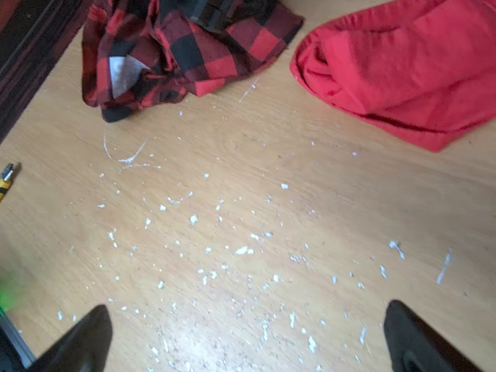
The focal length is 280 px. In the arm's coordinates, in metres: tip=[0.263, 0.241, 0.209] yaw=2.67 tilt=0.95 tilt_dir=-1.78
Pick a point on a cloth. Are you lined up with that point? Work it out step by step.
Cloth: pixel (204, 44)
Where the gripper would land, going straight down: (310, 303)
Error right in the picture: about -0.093 m
Error up in the picture: about 0.277 m
Picture right, in the arm's axes = (cos(yaw), sin(yaw)) = (cos(2.67), sin(2.67)) = (-0.891, 0.454)
Picture up, in the arm's axes = (-sin(yaw), cos(yaw)) = (-0.454, -0.891)
Move = error right * picture right + error up * picture up = -0.093 * (-0.891, 0.454) + 0.277 * (-0.454, -0.891) = (-0.043, -0.289) m
Goal = tip + move = (0.263, 0.241) + (-0.043, -0.289) = (0.220, -0.048) m
Length of the move = sqrt((-0.043)^2 + (-0.289)^2) = 0.292 m
Lined up (within 0.02 m)? 0.292 >= 0.02, so no
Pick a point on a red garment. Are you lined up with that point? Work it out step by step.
Red garment: pixel (422, 56)
Where the gripper would land, going straight down: (310, 303)
Error right in the picture: about 0.126 m
Error up in the picture: about 0.184 m
Picture right, in the arm's axes = (cos(yaw), sin(yaw)) = (cos(2.67), sin(2.67)) = (-0.891, 0.454)
Picture up, in the arm's axes = (-sin(yaw), cos(yaw)) = (-0.454, -0.891)
Move = error right * picture right + error up * picture up = 0.126 * (-0.891, 0.454) + 0.184 * (-0.454, -0.891) = (-0.196, -0.107) m
Goal = tip + move = (0.263, 0.241) + (-0.196, -0.107) = (0.067, 0.134) m
Length of the move = sqrt((-0.196)^2 + (-0.107)^2) = 0.223 m
Lined up (within 0.02 m)? 0.223 >= 0.02, so no
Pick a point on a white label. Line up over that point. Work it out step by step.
White label: pixel (124, 73)
Where the gripper would land, going straight down: (310, 303)
Error right in the picture: about -0.215 m
Error up in the picture: about 0.270 m
Picture right, in the arm's axes = (cos(yaw), sin(yaw)) = (cos(2.67), sin(2.67)) = (-0.891, 0.454)
Picture up, in the arm's axes = (-sin(yaw), cos(yaw)) = (-0.454, -0.891)
Move = error right * picture right + error up * picture up = -0.215 * (-0.891, 0.454) + 0.270 * (-0.454, -0.891) = (0.069, -0.338) m
Goal = tip + move = (0.263, 0.241) + (0.069, -0.338) = (0.332, -0.097) m
Length of the move = sqrt(0.069^2 + (-0.338)^2) = 0.345 m
Lined up before moving (within 0.02 m)? 0.345 >= 0.02, so no
